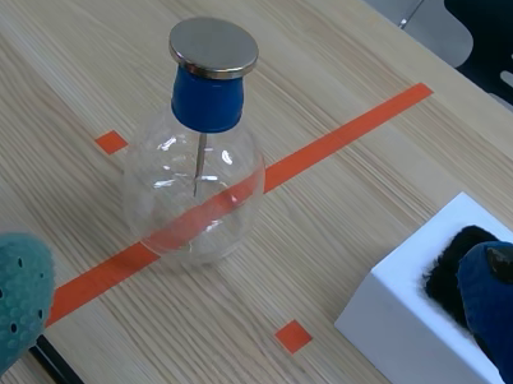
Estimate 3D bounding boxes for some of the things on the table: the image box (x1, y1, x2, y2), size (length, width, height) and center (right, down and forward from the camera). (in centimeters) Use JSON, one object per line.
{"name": "clear glass jar", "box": [124, 106, 264, 264], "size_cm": [8.7, 5.0, 10.2], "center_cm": [-4.2, 0.7, 33.9]}

